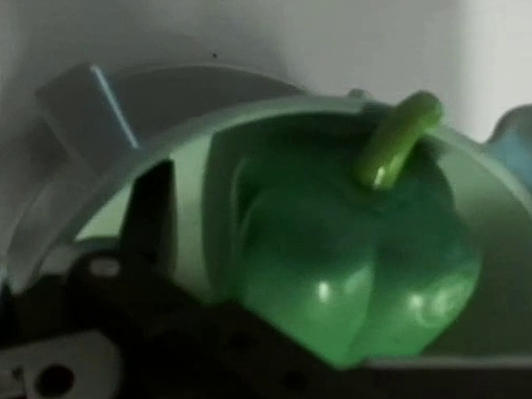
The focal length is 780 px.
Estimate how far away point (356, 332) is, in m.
0.14
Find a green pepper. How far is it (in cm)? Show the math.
Location: (359, 259)
Endpoints: (235, 270), (456, 213)
Size in pixels = √((456 − 235)² + (270 − 213)²) = 228 px
Physical size ≈ 4.3 cm
Depth = focal length × physical size / size in pixels = 780 × 4.3 / 228 = 14.7 cm
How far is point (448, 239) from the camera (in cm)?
14.2
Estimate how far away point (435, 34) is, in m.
0.22
